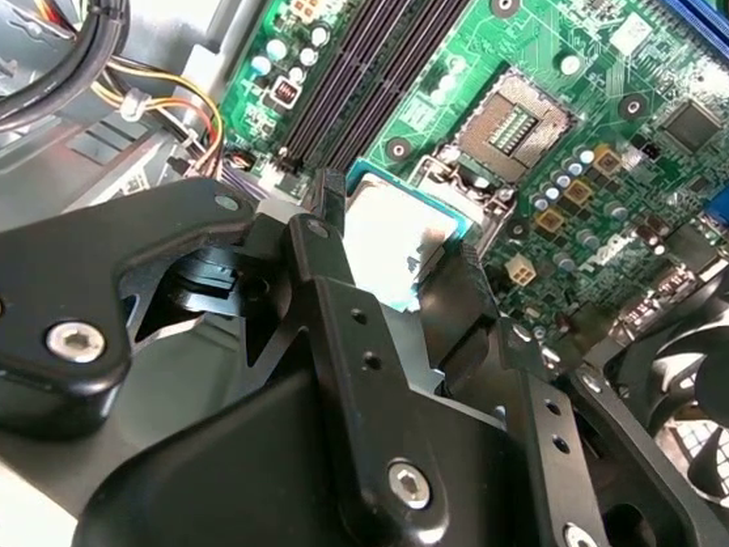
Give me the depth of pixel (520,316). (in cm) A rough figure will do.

29 centimetres

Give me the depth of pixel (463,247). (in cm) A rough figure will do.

15 centimetres

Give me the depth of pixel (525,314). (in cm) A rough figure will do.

29 centimetres

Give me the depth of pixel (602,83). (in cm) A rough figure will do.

23 centimetres

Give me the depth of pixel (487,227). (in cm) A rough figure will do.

26 centimetres

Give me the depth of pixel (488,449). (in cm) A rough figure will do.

9 centimetres

